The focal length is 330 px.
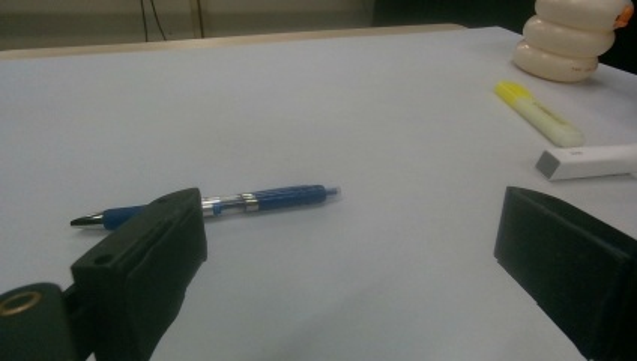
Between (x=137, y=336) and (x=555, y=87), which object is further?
(x=555, y=87)

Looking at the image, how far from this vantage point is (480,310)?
0.540 feet

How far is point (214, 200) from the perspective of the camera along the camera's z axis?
189 millimetres

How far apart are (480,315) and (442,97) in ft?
0.853

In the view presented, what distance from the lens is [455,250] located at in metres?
0.193

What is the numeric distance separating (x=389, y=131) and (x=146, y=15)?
1.325 m

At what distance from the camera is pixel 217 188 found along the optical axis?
8.37 inches

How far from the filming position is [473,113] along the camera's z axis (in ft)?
1.101

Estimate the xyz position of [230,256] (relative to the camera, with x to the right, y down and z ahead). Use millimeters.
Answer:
(-47, 41, 174)

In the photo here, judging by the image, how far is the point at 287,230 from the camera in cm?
19.2

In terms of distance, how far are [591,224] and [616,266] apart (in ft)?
0.036

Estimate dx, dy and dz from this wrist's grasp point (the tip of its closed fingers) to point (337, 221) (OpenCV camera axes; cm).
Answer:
(0.2, 1.8, 8.8)

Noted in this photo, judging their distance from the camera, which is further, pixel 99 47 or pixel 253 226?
pixel 99 47

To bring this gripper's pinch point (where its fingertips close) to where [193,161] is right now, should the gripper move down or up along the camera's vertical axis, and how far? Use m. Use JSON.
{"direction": "up", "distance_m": 0.021}

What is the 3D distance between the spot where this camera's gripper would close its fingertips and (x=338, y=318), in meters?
0.071

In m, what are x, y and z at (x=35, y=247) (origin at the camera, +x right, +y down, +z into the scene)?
(-0.146, 0.034, 0.167)

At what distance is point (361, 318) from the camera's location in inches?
6.12

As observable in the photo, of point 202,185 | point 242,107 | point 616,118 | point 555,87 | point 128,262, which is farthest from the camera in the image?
point 555,87

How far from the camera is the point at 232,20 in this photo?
1.449 m

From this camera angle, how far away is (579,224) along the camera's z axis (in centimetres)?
6.8

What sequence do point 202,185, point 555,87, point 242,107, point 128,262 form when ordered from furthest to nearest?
point 555,87, point 242,107, point 202,185, point 128,262

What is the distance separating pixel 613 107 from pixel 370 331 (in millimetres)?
435

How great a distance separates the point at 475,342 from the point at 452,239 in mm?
63

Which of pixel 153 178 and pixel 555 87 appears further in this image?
pixel 555 87

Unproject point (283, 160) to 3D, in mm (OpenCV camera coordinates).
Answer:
(-27, -15, 243)

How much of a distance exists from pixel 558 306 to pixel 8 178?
0.280 m

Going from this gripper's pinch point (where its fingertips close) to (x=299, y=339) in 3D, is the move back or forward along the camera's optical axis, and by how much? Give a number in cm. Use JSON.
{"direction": "forward", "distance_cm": 3.1}
